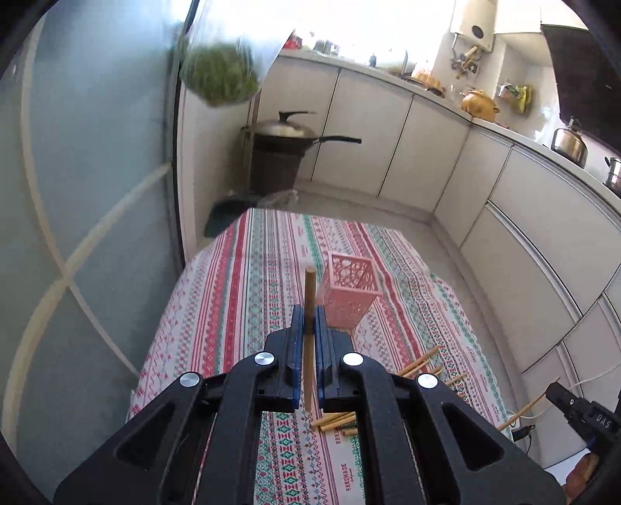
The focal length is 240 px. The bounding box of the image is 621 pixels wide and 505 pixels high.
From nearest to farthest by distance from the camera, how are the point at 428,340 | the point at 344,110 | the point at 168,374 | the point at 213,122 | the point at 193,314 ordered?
1. the point at 168,374
2. the point at 193,314
3. the point at 428,340
4. the point at 213,122
5. the point at 344,110

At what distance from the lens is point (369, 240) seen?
1.981ft

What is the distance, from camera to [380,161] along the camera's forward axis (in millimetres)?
1207

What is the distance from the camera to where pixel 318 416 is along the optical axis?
261 mm

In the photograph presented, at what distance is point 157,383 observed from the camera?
0.764 ft

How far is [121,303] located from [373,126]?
49.22 inches

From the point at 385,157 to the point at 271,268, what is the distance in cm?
103.7

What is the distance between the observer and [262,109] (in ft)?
3.393

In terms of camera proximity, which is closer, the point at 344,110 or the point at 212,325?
the point at 212,325

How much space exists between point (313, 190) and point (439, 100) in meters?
0.897

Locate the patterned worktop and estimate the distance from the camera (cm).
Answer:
[240,280], 41.8 cm

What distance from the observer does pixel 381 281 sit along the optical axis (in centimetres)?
49.3

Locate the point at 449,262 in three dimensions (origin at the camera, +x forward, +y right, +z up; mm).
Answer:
(1148, 757, -45)

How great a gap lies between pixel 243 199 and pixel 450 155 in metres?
1.162

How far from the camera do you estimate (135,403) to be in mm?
198

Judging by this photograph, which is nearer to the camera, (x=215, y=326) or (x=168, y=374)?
(x=168, y=374)

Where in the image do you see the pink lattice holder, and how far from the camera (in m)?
[349,291], 0.324 m

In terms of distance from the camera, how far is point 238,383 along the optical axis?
0.203 feet

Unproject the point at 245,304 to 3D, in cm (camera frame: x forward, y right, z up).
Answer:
(37.9, -10.7, -8.4)
